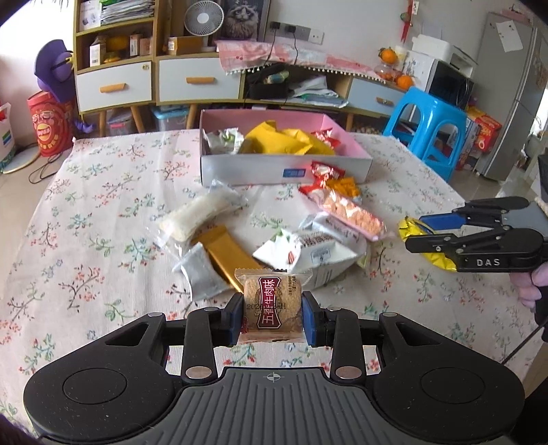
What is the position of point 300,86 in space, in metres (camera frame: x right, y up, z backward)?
(0.127, 0.742, -1.106)

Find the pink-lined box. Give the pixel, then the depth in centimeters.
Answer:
(287, 171), 33.9 centimeters

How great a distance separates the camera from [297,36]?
1.082 metres

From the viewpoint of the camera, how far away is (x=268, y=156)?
318 millimetres

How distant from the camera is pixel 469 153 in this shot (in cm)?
142.4

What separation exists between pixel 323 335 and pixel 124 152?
0.436 m

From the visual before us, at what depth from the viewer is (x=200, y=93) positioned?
972 millimetres

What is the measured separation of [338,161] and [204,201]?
0.195 m

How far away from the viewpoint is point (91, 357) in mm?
53

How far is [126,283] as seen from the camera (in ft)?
0.694

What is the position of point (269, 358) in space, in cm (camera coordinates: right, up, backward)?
(-0.5, -9.6, -18.4)

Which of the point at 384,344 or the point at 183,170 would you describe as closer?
the point at 384,344

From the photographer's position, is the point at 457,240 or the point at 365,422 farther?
the point at 457,240

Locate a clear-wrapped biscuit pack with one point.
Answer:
(273, 308)

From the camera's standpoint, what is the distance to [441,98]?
3.884ft

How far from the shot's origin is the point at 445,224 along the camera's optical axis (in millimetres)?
240

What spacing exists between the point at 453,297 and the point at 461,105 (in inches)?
68.85

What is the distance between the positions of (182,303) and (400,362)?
19.1cm

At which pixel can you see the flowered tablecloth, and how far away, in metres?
(102, 212), 0.270 metres

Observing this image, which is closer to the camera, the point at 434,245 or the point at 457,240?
the point at 457,240
